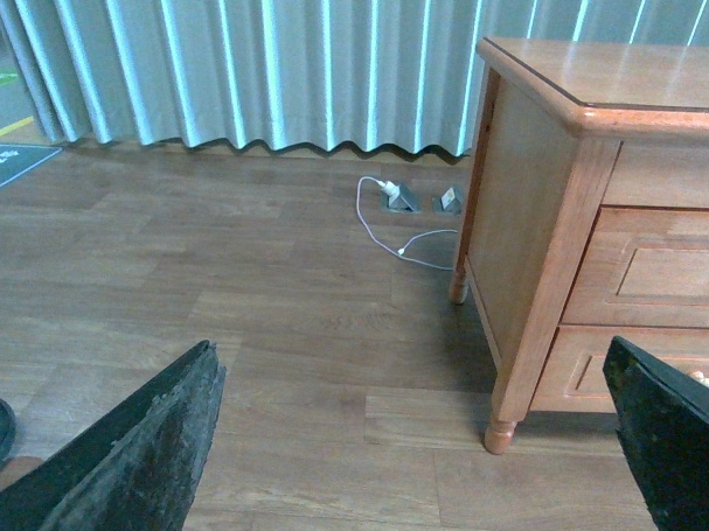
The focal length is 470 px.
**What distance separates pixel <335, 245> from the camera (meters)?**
Its depth is about 1.221 m.

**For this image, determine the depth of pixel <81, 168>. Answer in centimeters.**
About 164.8 cm from the camera.

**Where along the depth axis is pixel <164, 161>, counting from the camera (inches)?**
67.4 in.

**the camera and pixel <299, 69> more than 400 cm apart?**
No.

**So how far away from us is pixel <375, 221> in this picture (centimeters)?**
It's roughly 134.0 cm from the lens.

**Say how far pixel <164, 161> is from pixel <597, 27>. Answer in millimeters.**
Around 1536 mm, point to point.

